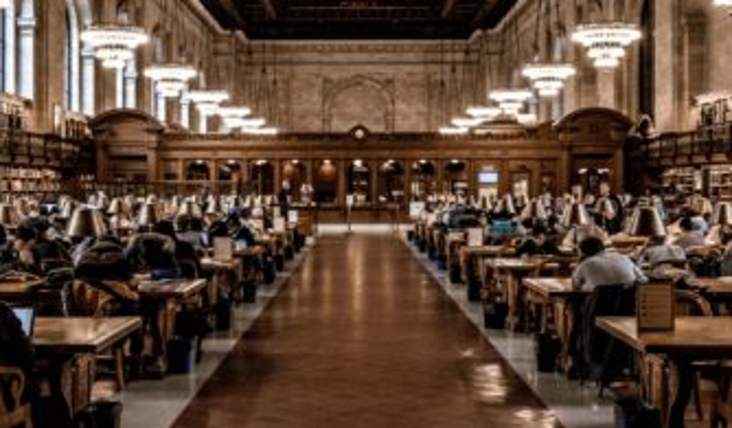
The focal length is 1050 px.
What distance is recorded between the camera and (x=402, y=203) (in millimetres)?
36675

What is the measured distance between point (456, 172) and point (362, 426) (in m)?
30.1

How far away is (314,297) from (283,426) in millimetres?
7728

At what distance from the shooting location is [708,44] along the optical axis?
79.9 ft

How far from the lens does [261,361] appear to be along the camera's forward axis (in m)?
9.34

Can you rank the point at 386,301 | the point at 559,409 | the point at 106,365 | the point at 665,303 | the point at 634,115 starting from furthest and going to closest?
the point at 634,115 > the point at 386,301 > the point at 106,365 > the point at 559,409 > the point at 665,303

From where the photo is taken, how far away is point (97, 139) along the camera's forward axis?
100 ft

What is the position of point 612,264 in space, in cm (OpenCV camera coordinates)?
(173, 35, 738)

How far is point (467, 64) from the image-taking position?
48.8 metres

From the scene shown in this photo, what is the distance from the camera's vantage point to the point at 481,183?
113 ft

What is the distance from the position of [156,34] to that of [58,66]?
984 centimetres

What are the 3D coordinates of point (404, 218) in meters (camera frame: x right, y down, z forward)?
(1.35, 0.15, 36.95)

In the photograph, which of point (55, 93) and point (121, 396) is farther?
point (55, 93)

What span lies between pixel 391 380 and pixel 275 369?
1098mm

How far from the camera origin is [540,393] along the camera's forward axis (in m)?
7.82

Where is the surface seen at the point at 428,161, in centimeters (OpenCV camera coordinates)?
(215, -181, 3591)

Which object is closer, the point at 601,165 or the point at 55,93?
the point at 55,93

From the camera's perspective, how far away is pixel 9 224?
42.4 ft

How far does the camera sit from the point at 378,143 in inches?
1399

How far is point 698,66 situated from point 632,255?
15.5 meters

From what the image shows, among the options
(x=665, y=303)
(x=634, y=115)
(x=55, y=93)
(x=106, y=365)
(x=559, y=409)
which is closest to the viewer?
(x=665, y=303)

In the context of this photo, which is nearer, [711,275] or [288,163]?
[711,275]

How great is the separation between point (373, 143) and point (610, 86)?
26.5 feet
